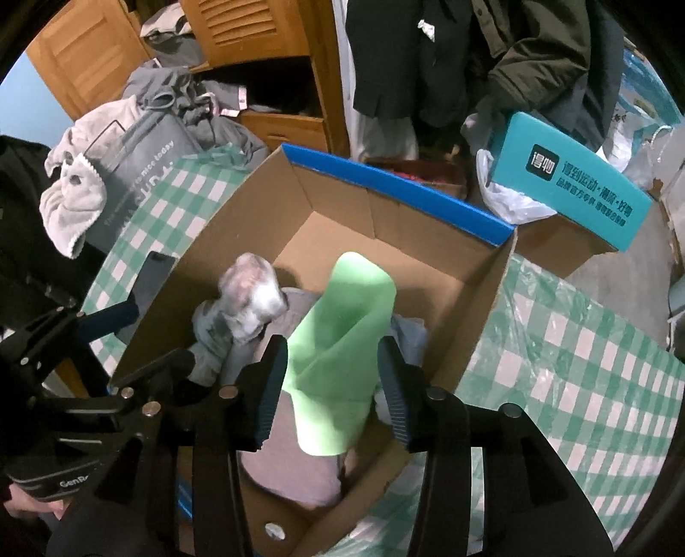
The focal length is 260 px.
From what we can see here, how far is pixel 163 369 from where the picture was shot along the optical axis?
110 millimetres

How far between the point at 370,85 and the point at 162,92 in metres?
0.421

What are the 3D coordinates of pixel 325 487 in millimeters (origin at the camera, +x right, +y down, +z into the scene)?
(-5, 182, 175)

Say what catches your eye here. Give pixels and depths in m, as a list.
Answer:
- green cloth [343, 343]: 0.194 m

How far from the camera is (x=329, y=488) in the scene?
0.572ft

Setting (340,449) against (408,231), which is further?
(408,231)

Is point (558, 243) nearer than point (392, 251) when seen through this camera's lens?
No

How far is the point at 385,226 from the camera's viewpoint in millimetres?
256

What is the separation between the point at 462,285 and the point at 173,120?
24.06 inches

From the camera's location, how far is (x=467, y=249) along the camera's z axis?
0.643 ft

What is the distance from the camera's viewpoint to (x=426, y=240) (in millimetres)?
228

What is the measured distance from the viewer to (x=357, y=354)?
0.192 metres

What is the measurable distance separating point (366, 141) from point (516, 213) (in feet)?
1.381

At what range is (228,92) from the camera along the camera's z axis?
697 mm

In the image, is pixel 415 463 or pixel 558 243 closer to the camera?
pixel 415 463

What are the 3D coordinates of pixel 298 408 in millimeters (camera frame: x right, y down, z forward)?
(-28, 110, 201)

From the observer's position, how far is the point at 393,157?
68.2 centimetres

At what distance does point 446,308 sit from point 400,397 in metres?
0.190
